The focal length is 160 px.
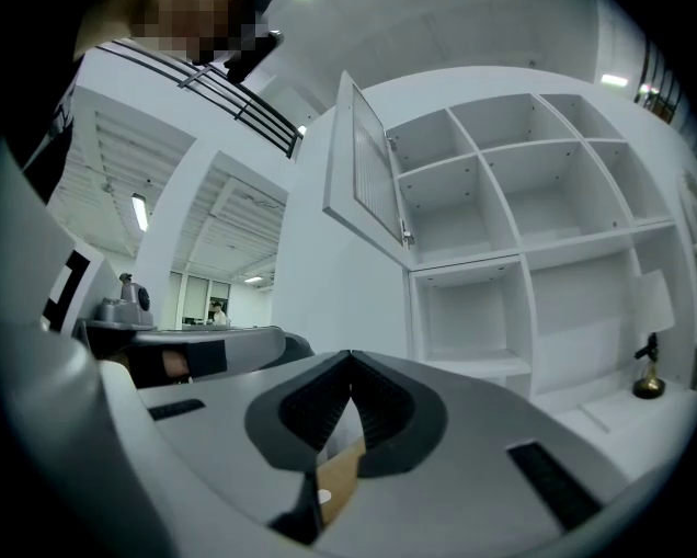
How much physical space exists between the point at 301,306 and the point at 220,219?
2349mm

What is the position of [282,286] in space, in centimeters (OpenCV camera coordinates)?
(-50.1, 6.0, 120.4)

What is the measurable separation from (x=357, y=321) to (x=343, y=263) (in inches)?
12.42

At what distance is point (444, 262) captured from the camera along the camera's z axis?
0.358 m

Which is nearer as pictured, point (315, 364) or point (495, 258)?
point (315, 364)

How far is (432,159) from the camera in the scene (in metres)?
0.652

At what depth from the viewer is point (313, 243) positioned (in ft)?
3.518

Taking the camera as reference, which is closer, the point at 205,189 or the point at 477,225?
the point at 477,225

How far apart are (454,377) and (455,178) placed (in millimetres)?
614

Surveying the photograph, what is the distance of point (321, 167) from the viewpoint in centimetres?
127.8

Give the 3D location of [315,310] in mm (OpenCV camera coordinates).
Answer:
(-193, 185, 941)

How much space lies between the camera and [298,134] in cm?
192.2

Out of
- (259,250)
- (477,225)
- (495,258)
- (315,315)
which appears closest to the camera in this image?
(495,258)

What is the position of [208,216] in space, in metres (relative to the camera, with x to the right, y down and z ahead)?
(-2.055, -0.903, 1.917)

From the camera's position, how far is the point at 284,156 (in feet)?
4.906

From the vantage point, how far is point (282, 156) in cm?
146.8

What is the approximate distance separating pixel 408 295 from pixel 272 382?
14.97 inches

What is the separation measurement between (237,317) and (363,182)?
23.039 feet

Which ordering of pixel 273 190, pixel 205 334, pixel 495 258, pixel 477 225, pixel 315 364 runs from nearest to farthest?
pixel 205 334
pixel 315 364
pixel 495 258
pixel 477 225
pixel 273 190

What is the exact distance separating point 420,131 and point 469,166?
329 millimetres

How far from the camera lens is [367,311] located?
2.435ft

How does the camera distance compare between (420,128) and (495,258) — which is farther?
(420,128)

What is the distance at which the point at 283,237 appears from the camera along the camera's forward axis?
1361 millimetres
